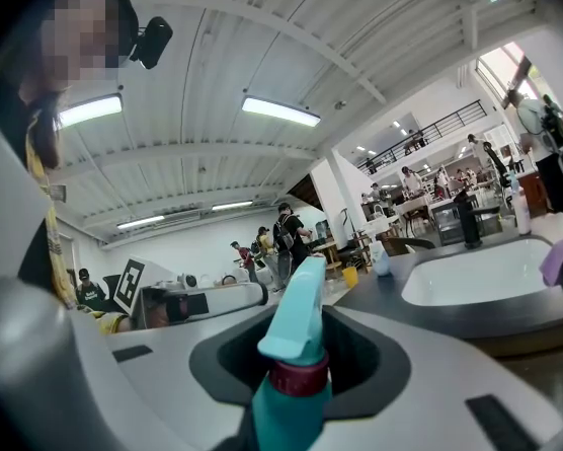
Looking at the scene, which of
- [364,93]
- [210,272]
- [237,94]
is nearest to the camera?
[237,94]

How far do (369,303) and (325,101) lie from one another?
8.871ft

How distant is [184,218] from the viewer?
4.049m

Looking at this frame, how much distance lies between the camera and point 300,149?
3.088m

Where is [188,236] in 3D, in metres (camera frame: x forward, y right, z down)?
(4.279, -2.769, 0.313)

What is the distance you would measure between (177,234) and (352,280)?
4.699 meters

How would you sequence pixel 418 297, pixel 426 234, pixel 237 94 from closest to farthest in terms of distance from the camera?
pixel 418 297, pixel 237 94, pixel 426 234

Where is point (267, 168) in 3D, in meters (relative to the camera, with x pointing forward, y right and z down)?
(3.567, -0.341, -1.355)

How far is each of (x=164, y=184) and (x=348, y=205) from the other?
3709mm

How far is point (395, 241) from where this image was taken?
4.374 ft

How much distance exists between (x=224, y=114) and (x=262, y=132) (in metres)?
0.741

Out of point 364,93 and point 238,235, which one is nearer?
point 364,93

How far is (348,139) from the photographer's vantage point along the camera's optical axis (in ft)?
8.898

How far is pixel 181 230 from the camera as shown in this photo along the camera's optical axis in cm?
424.2

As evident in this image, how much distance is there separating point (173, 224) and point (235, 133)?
3.311 metres

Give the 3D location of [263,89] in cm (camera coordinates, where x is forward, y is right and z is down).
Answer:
(155.2, -26.2, -167.1)

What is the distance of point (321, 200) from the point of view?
373.7 centimetres

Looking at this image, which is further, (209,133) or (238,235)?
(238,235)

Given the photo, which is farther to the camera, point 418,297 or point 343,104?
point 343,104

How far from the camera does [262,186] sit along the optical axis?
4.355m

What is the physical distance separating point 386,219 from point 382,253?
1.972 meters

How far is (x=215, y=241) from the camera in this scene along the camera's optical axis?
4506mm

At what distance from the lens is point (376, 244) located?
0.468 metres
